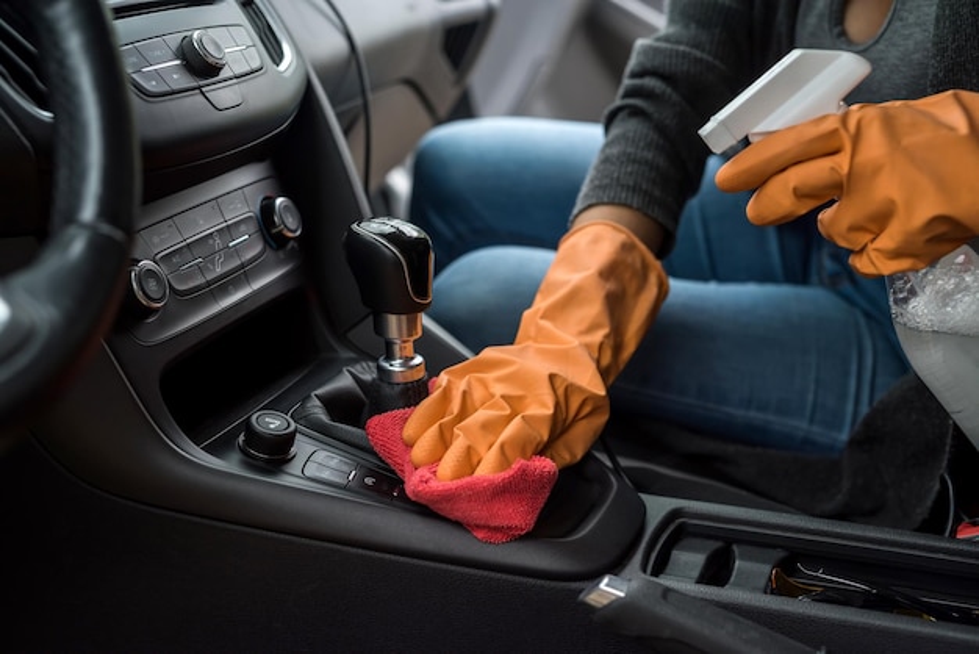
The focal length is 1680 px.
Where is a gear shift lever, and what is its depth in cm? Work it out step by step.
Pixel: (394, 301)
Edges: (385, 218), (405, 406)
Size in pixels = √((405 − 385)² + (406 − 218)²) = 189 px
True size ≈ 13.9 cm
Distance = focal length × true size / size in pixels = 1680 × 13.9 / 189 = 123.6 cm
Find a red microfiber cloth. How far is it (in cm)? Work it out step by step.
Pixel: (468, 495)
Edges: (368, 437), (538, 513)
Size in pixels = √((538 − 368)² + (513 − 437)²) = 186 px
True size ≈ 13.2 cm
Distance = focal length × true size / size in pixels = 1680 × 13.2 / 186 = 119.2 cm
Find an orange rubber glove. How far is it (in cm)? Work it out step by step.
Pixel: (546, 363)
Edges: (440, 479), (649, 254)
Size in pixels = √((649 − 440)² + (479 − 254)²) = 307 px
True size ≈ 23.8 cm
Distance = focal length × true size / size in pixels = 1680 × 23.8 / 307 = 130.2 cm
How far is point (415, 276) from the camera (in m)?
1.23
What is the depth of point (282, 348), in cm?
141.7
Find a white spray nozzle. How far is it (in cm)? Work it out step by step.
Pixel: (787, 96)
Edges: (702, 138), (864, 58)
Size in pixels = √((864 − 702)² + (138 − 58)²) = 181 px
True size ≈ 12.9 cm
Distance = focal length × true size / size in pixels = 1680 × 12.9 / 181 = 119.7 cm
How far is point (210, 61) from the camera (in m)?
1.25
